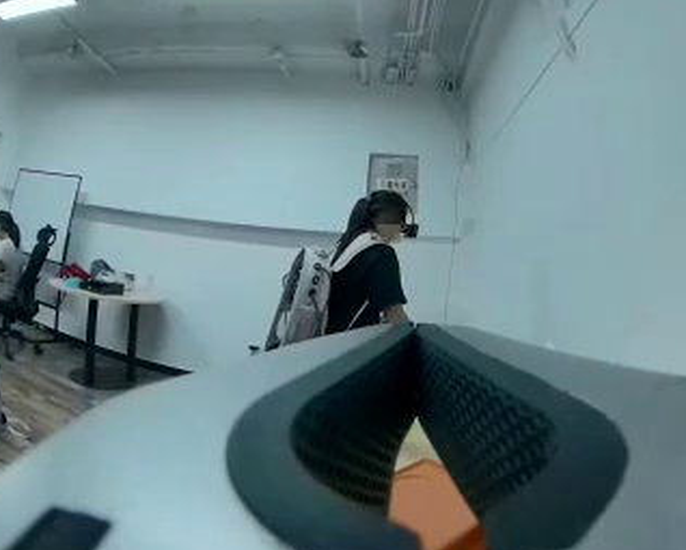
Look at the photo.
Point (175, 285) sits 10.3 feet from the camera.
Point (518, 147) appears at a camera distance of 5.2 feet.
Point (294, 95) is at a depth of 9.4 feet.
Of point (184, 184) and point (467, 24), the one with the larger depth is point (184, 184).
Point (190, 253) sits 10.2 feet from the camera.
